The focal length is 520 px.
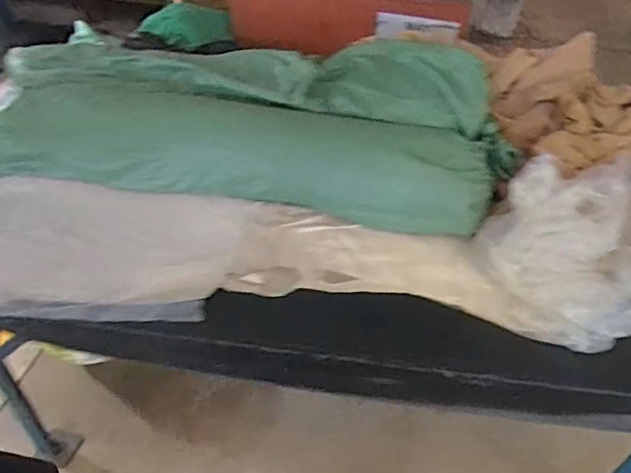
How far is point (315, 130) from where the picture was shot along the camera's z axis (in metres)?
1.210

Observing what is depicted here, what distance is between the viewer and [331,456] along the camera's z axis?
1649 mm

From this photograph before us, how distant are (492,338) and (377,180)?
0.440m

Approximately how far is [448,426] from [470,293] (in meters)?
0.874

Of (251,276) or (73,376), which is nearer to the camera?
(251,276)

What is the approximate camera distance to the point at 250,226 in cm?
116.0

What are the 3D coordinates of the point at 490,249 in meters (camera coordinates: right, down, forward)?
(0.356, 0.026, 1.041)

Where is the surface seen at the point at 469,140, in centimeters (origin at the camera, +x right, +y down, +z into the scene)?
(35.1, -21.9, 117.9)

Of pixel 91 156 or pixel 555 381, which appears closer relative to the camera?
pixel 555 381

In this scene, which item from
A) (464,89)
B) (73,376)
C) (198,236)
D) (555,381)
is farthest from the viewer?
(73,376)

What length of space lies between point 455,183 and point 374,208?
18.9 cm

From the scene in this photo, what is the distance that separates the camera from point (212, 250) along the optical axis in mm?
1095

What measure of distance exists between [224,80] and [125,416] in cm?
112.3

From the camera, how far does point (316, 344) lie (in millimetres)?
947

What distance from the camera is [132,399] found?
5.738 ft

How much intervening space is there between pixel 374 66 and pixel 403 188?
32.2cm

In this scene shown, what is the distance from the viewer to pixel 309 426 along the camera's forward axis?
1691mm

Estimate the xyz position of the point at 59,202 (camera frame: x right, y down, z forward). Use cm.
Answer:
(-55.2, -7.1, 118.3)

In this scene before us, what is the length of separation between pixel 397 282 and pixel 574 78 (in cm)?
68.2

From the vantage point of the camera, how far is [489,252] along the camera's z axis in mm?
1041

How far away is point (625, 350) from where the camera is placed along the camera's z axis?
914 millimetres

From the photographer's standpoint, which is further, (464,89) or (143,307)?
(464,89)

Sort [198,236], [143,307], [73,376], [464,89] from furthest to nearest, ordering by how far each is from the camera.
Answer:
1. [73,376]
2. [464,89]
3. [198,236]
4. [143,307]
